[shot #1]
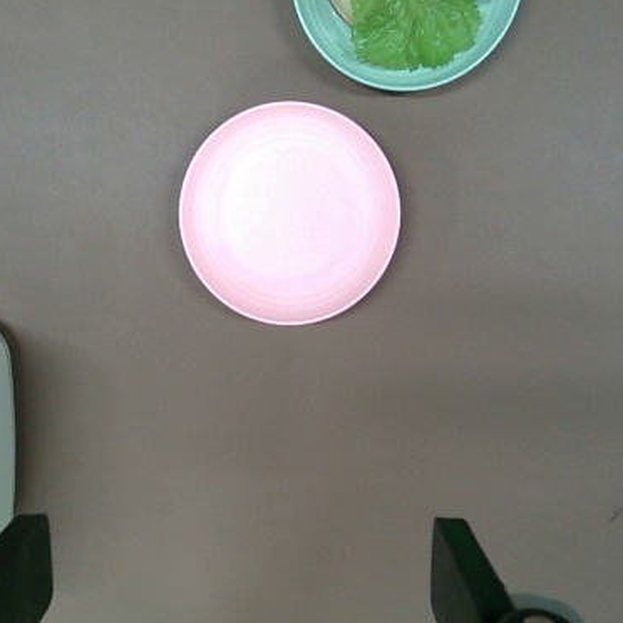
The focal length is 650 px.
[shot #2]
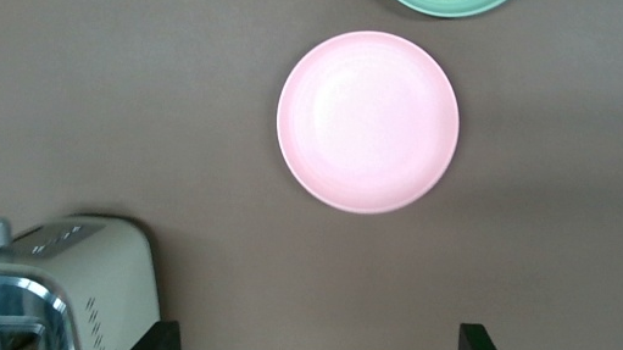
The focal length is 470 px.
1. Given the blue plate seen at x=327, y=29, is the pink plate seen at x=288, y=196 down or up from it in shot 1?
down
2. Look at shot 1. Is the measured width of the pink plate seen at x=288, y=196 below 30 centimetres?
yes
